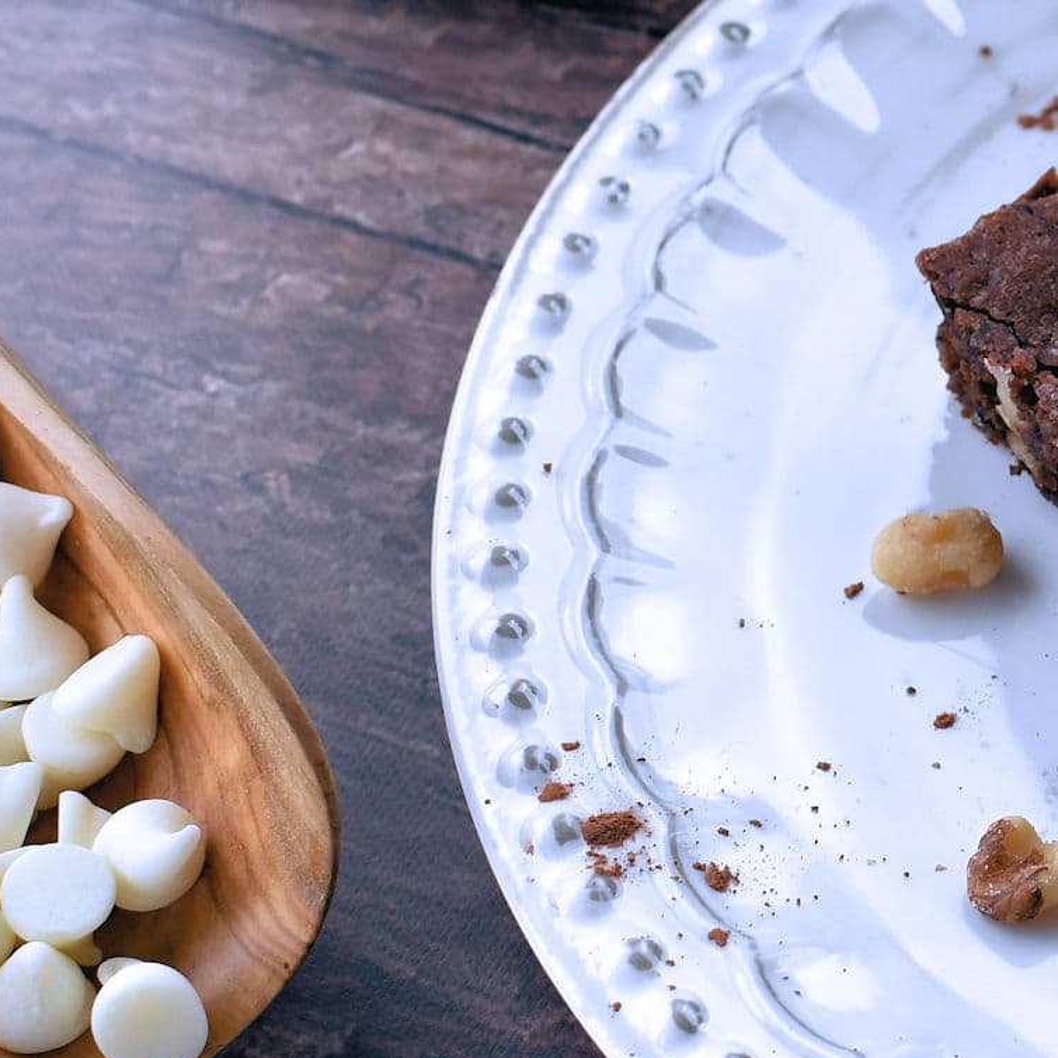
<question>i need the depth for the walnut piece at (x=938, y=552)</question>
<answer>That's 24.0cm.</answer>
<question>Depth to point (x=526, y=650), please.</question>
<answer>Around 24.2cm.</answer>
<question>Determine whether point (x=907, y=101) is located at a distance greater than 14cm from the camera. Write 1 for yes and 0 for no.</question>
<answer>1</answer>
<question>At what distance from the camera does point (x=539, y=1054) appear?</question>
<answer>I'd estimate 23.9cm.</answer>
